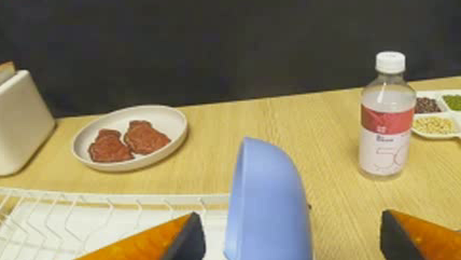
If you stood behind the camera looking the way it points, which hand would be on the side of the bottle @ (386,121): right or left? Right
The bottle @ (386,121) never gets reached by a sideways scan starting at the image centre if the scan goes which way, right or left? Left
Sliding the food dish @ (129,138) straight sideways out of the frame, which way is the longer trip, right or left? Right
